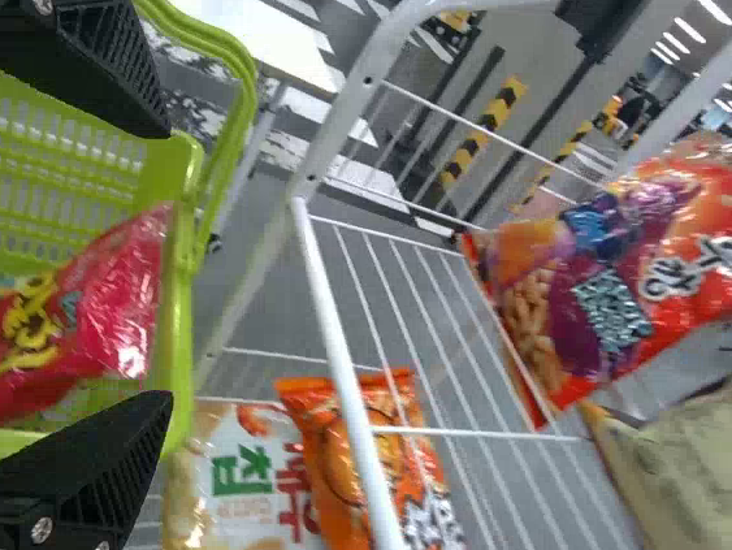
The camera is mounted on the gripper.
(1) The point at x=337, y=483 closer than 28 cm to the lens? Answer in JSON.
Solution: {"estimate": false}
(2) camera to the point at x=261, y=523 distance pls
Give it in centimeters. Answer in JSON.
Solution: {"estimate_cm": 40.1}
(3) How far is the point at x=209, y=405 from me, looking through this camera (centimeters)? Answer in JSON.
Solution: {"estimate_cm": 45.0}
